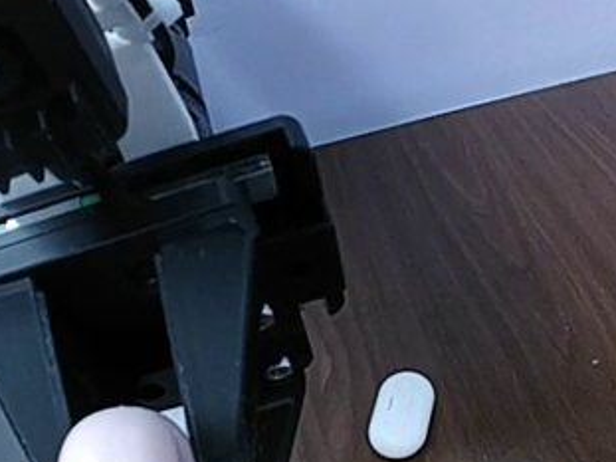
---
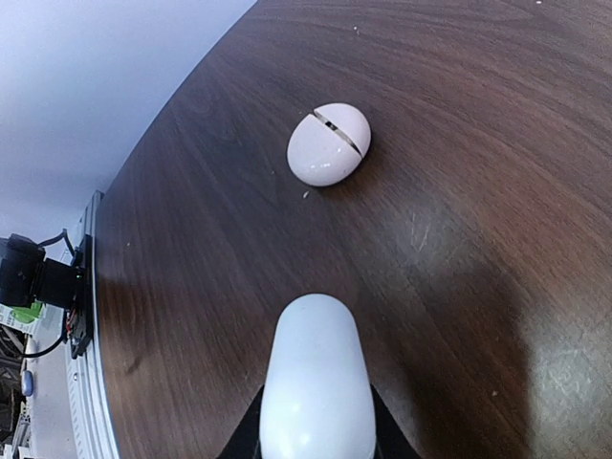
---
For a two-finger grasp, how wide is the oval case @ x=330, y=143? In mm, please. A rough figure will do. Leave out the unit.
51
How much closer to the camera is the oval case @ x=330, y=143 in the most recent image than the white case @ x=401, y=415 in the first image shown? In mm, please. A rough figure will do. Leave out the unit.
268
